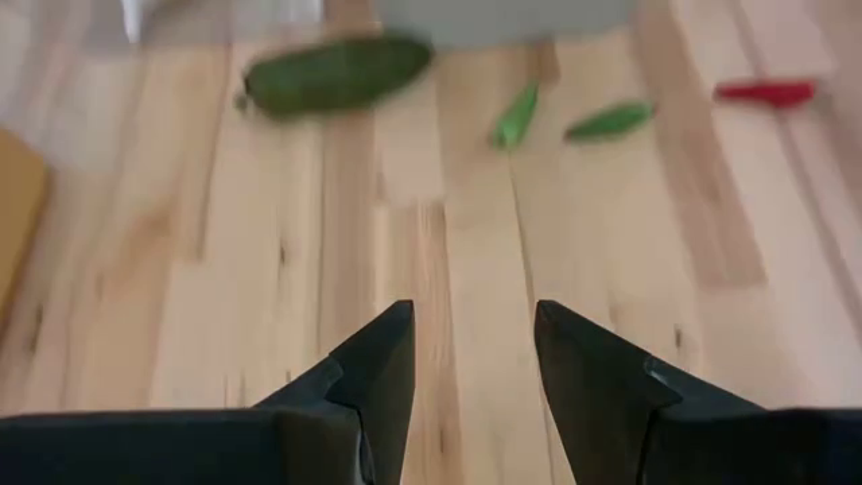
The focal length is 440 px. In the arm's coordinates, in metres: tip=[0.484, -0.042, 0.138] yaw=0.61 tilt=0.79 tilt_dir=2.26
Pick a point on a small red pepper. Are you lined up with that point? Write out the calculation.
Small red pepper: at (783, 94)
Going straight down, the gripper lands at: (475, 390)
Error right in the picture ≈ 0.198 m
Error up in the picture ≈ 0.169 m
Picture right, in the arm's axes = (cos(yaw), sin(yaw)) = (cos(0.61), sin(0.61)) = (0.820, 0.573)
Picture up, in the arm's axes = (-sin(yaw), cos(yaw)) = (-0.573, 0.820)
Move = error right * picture right + error up * picture up = 0.198 * (0.820, 0.573) + 0.169 * (-0.573, 0.820) = (0.066, 0.252) m
Target = tip + move = (0.484, -0.042) + (0.066, 0.252) = (0.550, 0.210) m
Distance to move = sqrt(0.066^2 + 0.252^2) = 0.260 m
Lined up (within 0.02 m)? 0.260 >= 0.02, so no
